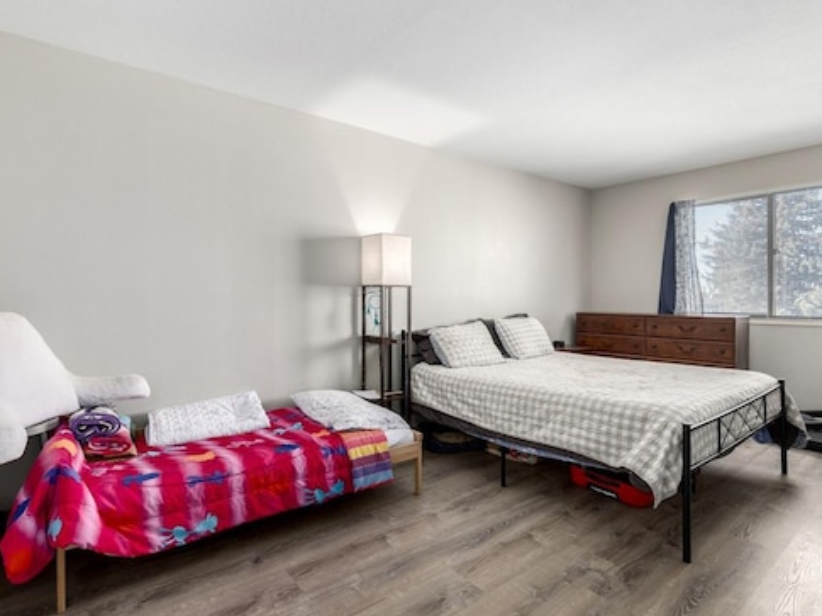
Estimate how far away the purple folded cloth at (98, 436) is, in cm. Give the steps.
Opposite edges: (68, 427), (130, 427)
Physical span: about 28.9 cm
Span in pixels = 130 - 68 = 62 px
Focal length: about 470 px
Distance = focal length * physical span / span in pixels = 470 * 28.9 / 62 = 219.1 cm
